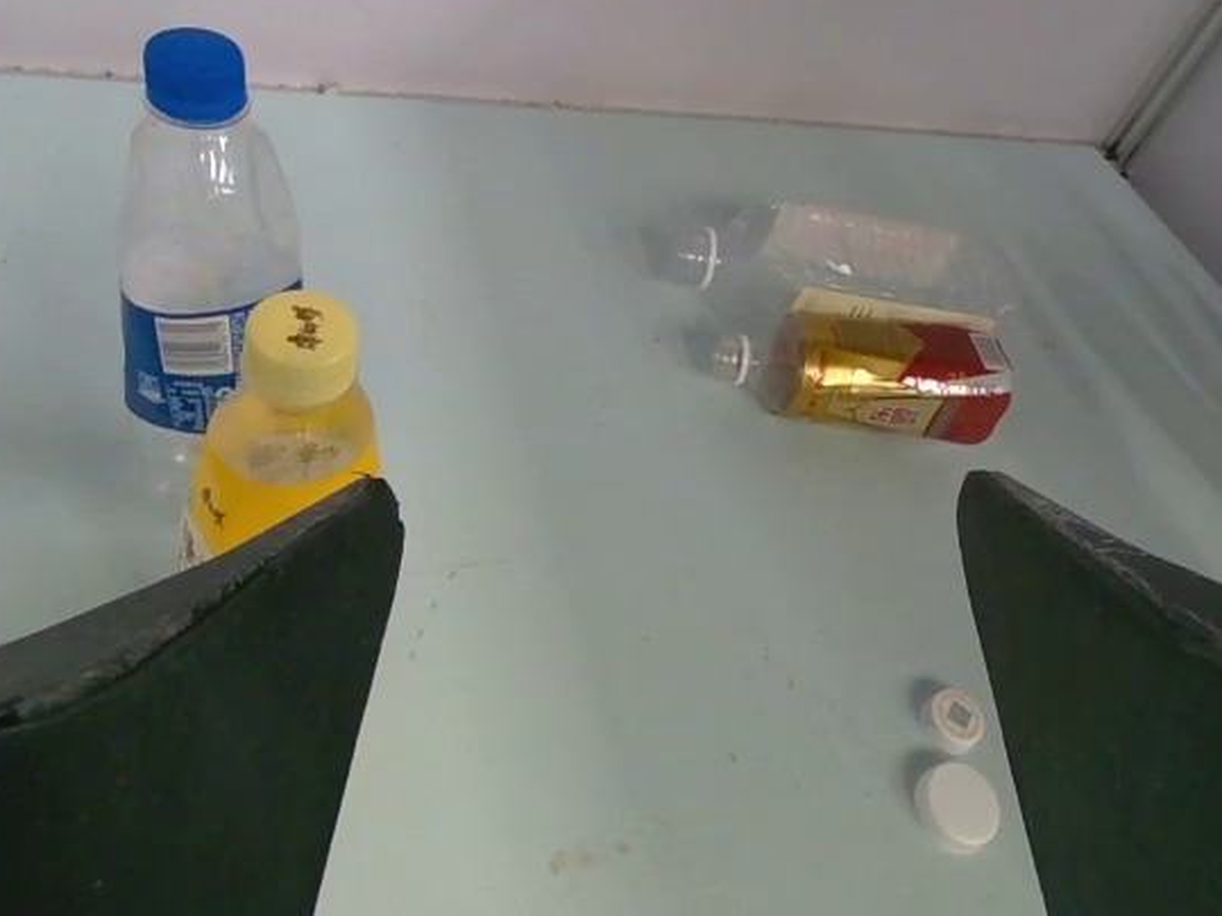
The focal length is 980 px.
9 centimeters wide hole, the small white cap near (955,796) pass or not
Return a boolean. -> True
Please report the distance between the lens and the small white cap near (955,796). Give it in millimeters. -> 461 millimeters
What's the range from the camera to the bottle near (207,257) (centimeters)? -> 34.6 centimeters
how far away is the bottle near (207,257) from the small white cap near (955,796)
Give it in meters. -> 0.402 meters
